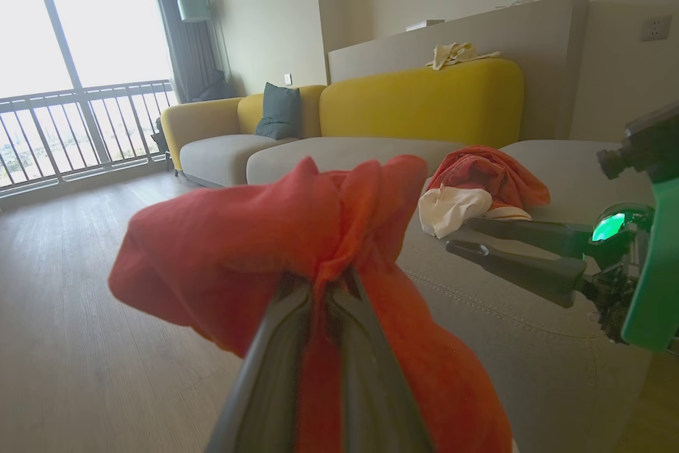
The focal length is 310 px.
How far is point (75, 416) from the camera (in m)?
0.670
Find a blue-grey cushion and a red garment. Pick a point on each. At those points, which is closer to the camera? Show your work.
Blue-grey cushion: pixel (278, 124), depth ≈ 196.5 cm
Red garment: pixel (477, 167), depth ≈ 53.4 cm
Depths: 53.4 < 196.5
Closer: red garment
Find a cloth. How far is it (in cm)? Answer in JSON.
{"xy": [452, 54], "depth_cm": 131.7}
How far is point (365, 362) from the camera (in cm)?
6.4
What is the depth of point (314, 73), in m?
2.258
